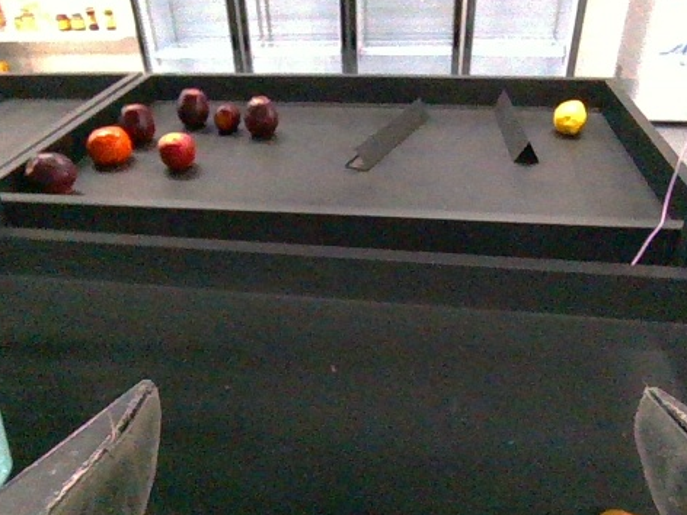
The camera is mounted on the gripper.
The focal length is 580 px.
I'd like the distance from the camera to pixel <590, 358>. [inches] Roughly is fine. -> 27 inches.
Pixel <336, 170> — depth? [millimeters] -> 1167 millimeters.
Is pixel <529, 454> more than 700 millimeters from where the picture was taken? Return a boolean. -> False
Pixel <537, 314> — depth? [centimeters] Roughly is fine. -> 77 centimeters.
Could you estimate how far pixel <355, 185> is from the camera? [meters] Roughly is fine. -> 1.10 meters.
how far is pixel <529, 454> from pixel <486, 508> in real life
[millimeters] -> 82 millimeters.
